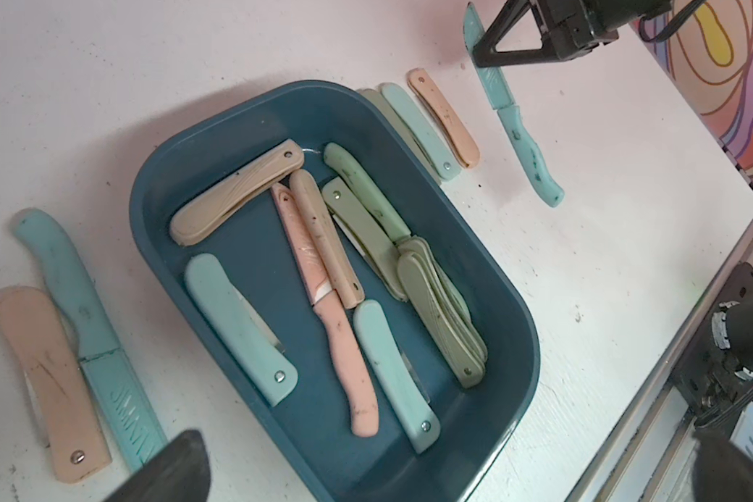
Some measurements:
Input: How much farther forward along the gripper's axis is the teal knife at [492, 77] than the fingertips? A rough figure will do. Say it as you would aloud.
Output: three hundred forty-eight millimetres
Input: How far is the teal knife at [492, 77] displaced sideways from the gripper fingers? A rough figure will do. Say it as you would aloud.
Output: right: forty-three millimetres
